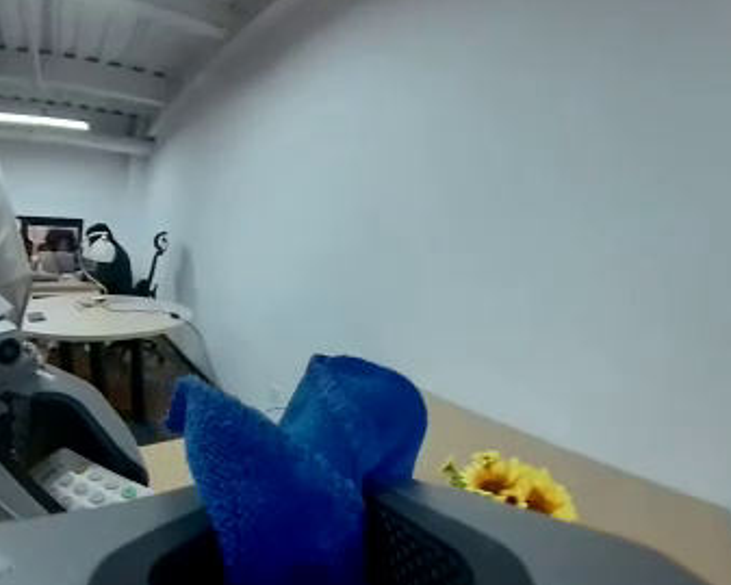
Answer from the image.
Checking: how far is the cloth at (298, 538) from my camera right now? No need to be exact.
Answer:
The cloth at (298, 538) sits about 3 inches away.
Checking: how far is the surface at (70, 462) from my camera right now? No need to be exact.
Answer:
The surface at (70, 462) sits about 5 inches away.
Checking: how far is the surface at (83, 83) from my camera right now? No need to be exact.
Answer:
The surface at (83, 83) sits about 91 inches away.
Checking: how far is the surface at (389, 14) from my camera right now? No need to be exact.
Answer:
The surface at (389, 14) sits about 40 inches away.
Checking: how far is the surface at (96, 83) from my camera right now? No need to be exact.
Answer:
The surface at (96, 83) sits about 95 inches away.
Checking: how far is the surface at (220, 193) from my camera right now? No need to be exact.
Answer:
The surface at (220, 193) sits about 79 inches away.
